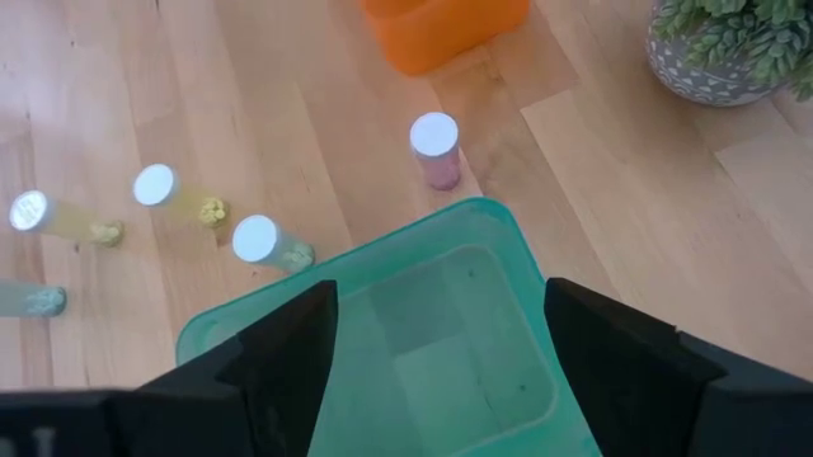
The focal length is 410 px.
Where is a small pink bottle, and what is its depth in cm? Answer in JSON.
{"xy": [433, 133], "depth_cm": 22.4}
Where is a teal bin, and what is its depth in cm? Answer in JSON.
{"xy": [447, 385], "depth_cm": 24.8}
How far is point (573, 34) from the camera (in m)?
0.297
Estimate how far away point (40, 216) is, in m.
0.250
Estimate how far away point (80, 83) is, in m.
0.363
